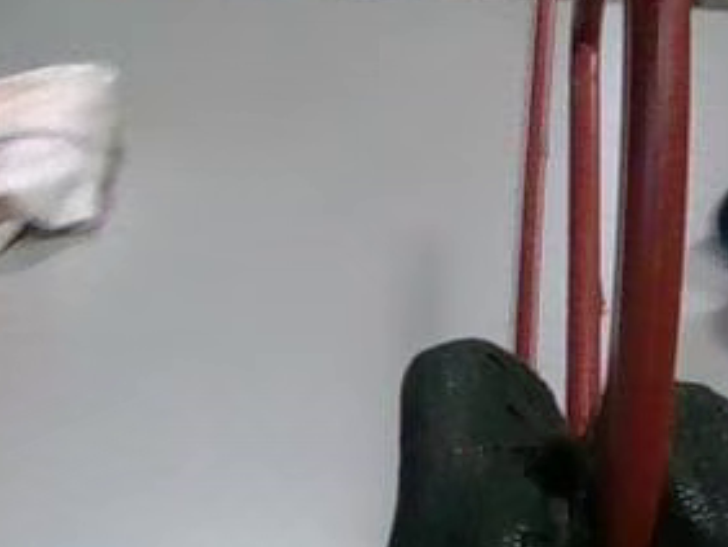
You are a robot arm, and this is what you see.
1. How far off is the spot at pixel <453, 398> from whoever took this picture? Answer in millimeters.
80
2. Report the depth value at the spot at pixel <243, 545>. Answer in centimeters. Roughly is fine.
28
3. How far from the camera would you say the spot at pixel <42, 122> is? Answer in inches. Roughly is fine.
19
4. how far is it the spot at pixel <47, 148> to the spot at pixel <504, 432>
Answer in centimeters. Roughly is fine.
42
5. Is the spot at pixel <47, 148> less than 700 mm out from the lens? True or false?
true
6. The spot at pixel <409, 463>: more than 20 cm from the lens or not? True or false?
false
